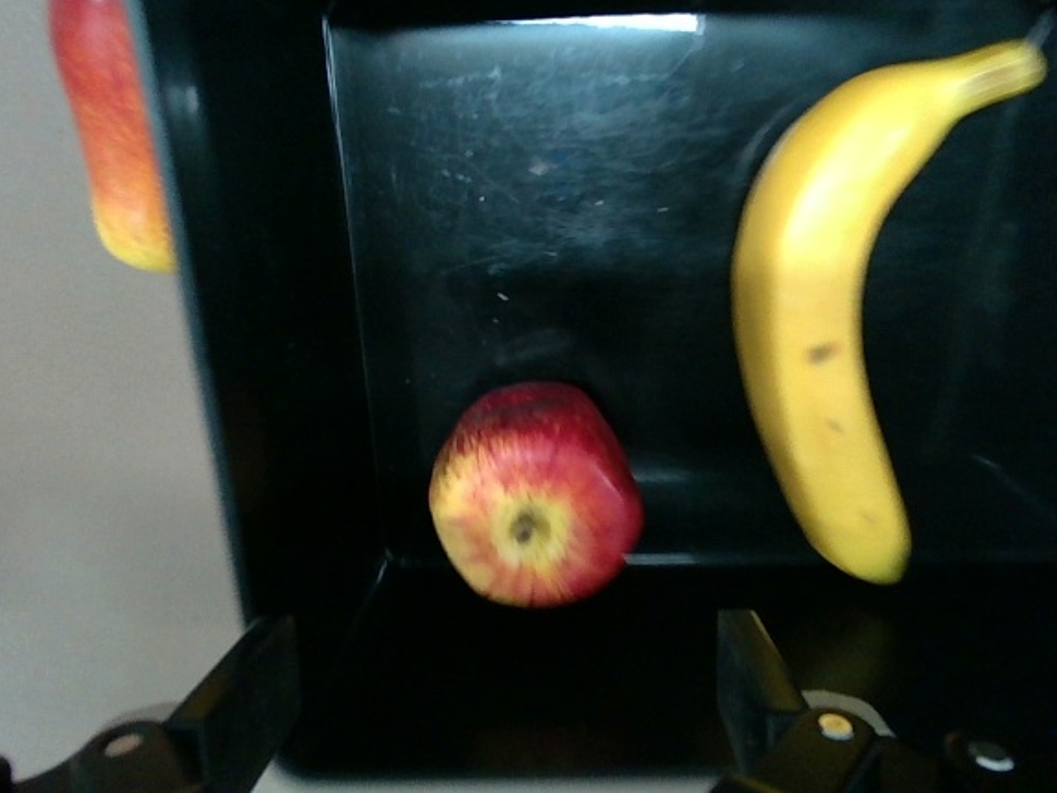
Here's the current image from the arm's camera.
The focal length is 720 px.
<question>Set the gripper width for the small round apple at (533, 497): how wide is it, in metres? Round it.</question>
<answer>It's about 0.06 m across.</answer>
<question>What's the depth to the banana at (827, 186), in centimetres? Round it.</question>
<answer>About 22 cm from the camera.</answer>
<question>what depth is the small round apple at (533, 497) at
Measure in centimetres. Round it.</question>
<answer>The camera is 22 cm from the small round apple at (533, 497).</answer>
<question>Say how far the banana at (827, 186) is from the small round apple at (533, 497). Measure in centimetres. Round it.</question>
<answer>They're about 13 cm apart.</answer>
